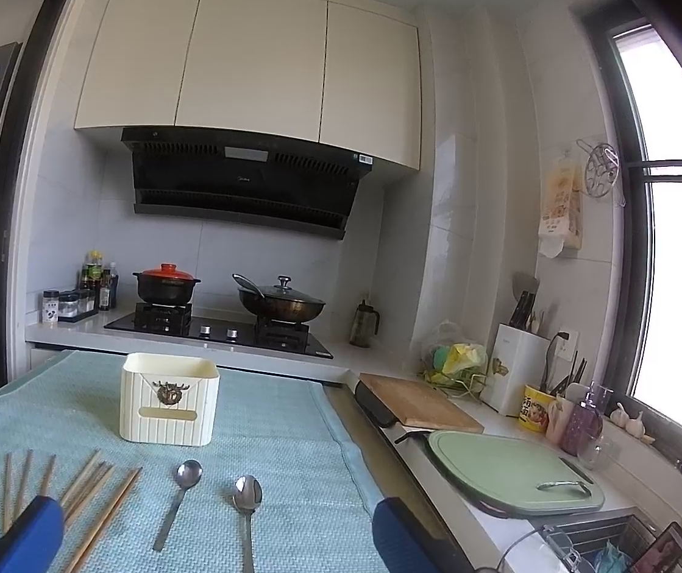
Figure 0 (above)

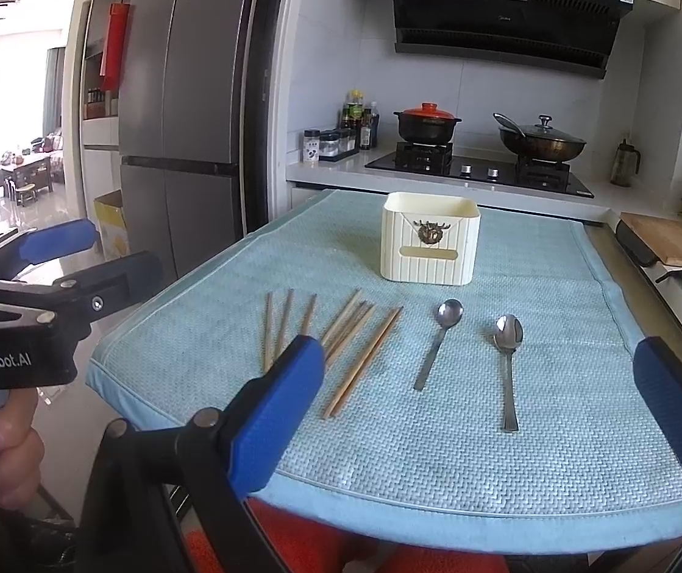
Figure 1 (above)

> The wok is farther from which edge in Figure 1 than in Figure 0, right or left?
left
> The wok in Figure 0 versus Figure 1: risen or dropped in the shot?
dropped
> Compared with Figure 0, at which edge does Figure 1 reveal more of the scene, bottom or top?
bottom
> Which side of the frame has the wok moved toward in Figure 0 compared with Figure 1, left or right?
left
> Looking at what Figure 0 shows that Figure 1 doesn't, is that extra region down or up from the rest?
up
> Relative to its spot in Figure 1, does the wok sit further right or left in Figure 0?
left
